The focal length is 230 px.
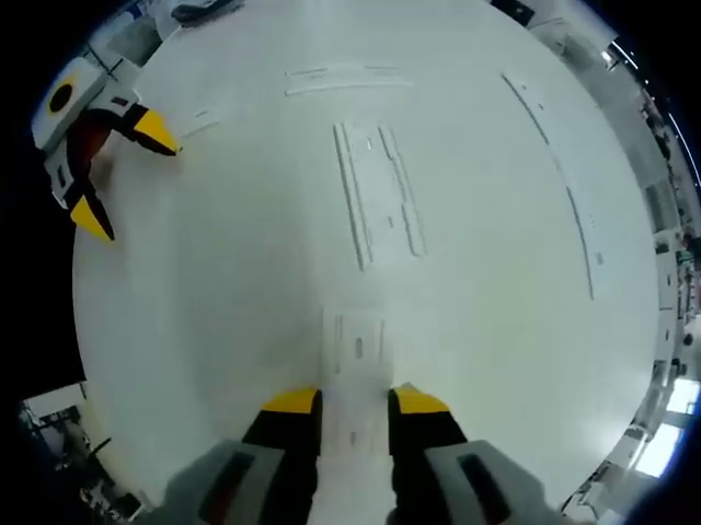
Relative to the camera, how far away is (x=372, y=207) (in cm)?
12.7

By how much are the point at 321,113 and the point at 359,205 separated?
7.8cm

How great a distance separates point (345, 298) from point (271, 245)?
0.050 meters

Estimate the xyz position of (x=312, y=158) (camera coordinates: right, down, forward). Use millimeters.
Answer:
(-25, -73, 128)

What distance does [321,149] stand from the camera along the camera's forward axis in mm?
128

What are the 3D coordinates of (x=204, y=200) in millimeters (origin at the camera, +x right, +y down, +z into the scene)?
(-96, -49, 121)

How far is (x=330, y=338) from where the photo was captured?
0.120m

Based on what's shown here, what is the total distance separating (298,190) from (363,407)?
0.424ft

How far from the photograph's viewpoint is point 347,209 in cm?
12.6

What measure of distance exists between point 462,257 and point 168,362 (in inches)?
8.03

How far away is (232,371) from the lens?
11.4cm

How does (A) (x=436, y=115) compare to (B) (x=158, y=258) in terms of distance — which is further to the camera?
(A) (x=436, y=115)

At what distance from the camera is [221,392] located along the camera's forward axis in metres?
0.112

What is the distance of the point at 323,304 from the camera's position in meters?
0.121

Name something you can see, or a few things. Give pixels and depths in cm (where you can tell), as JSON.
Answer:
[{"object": "white tabletop", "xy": [526, 350], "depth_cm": 12.6}, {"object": "long white holder", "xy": [381, 197], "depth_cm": 12.7}, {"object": "small flat white cover", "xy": [357, 345], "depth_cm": 12.0}, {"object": "thin long strip", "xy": [570, 197]}, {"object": "short white strip", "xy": [345, 79], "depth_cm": 13.6}]

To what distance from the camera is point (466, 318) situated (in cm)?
12.5

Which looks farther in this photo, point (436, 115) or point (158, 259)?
point (436, 115)
